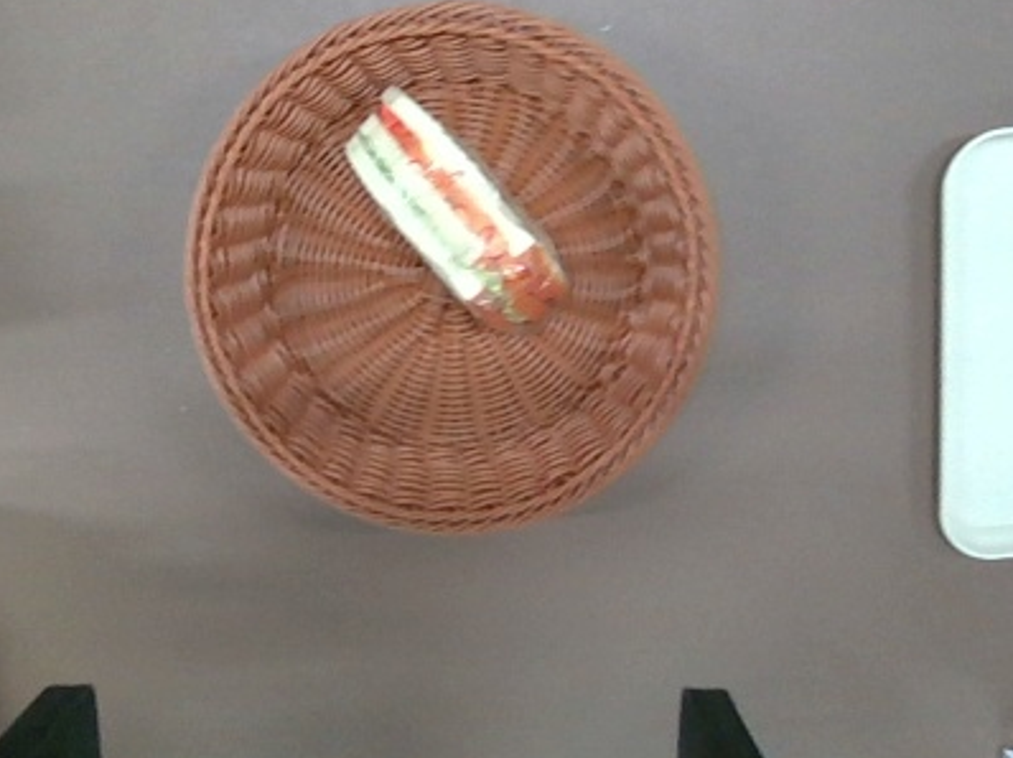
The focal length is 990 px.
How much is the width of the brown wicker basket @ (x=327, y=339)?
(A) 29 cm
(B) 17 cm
(A)
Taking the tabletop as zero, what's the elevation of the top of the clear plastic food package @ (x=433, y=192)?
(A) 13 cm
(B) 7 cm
(A)
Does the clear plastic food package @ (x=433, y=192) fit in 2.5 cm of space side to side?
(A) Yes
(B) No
(B)
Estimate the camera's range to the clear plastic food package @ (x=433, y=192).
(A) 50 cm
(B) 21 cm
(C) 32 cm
(A)
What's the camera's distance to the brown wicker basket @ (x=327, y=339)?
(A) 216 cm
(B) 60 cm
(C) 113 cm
(B)
